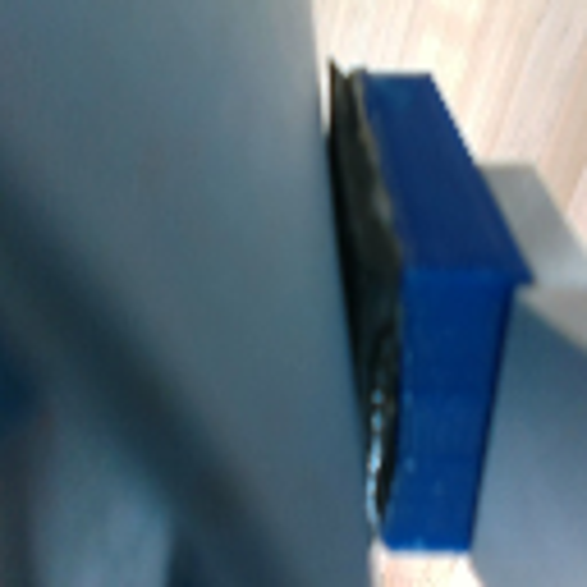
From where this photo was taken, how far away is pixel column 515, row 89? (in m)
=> 0.360 m
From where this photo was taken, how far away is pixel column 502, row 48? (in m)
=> 0.350 m
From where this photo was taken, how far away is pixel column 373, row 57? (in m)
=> 0.350 m
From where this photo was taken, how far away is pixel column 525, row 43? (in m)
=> 0.350 m
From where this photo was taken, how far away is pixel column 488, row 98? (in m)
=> 0.362 m
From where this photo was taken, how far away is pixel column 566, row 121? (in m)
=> 0.370 m
